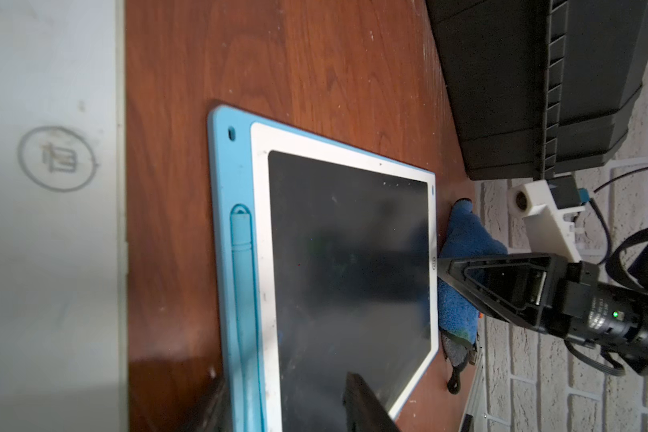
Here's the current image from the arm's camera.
| left-right and up-down from the gripper's centerline to the tablet | right by 1.9 cm, then up by 2.5 cm |
| forward reach from the gripper tips to the tablet | 5.9 cm |
| the blue cloth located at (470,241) axial distance ahead of gripper | 21.6 cm |
| the blue cloth side relative to gripper (left/right) | right |
